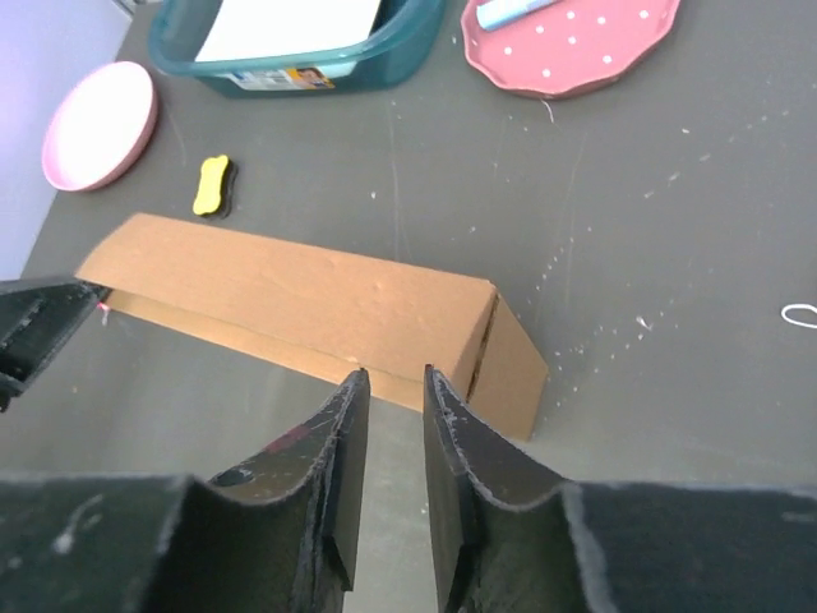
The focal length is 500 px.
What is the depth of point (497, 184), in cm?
44.9
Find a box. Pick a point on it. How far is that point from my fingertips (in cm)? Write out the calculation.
Where the fingertips would meet: at (395, 379), depth ≈ 14.9 cm
Box: at (315, 312), depth ≈ 24.5 cm
Forward = object depth − fingertip depth = 24.5 − 14.9 = 9.6 cm
Right of the fingertips ≈ -4.2 cm
Down from the fingertips ≈ -1.9 cm
Distance = √(forward² + right² + down²) = √(9.6² + (-4.2)² + (-1.9)²) = 10.6 cm
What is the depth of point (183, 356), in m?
0.528
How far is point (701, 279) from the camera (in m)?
0.364
